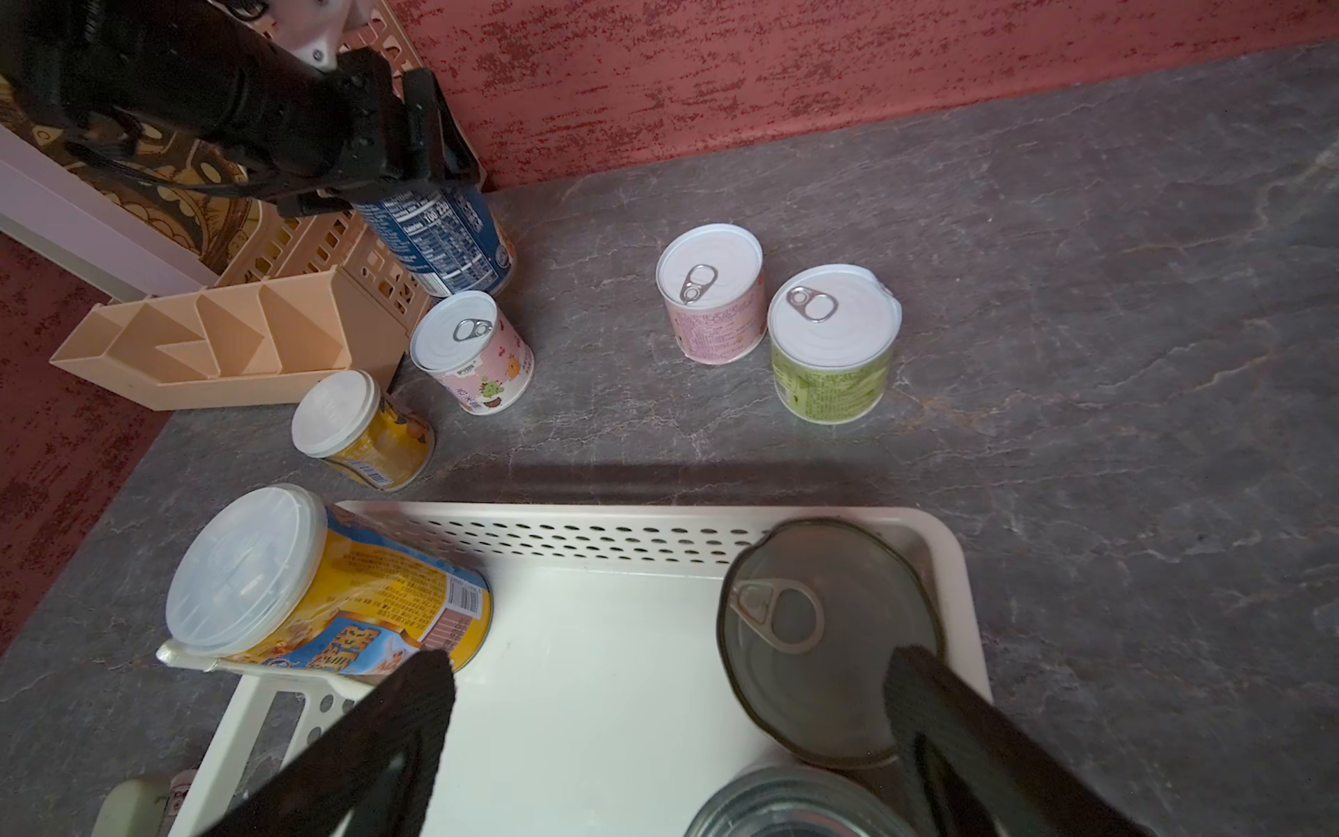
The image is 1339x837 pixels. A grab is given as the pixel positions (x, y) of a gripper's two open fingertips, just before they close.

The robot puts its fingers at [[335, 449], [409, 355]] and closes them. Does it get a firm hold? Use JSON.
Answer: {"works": false, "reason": "finger_hits_object"}

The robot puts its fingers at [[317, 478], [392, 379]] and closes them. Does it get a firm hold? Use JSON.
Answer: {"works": true}

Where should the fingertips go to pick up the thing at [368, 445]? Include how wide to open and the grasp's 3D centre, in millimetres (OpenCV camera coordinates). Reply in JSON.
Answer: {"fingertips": [[320, 481], [400, 382]], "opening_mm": 87, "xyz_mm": [-232, 14, 364]}

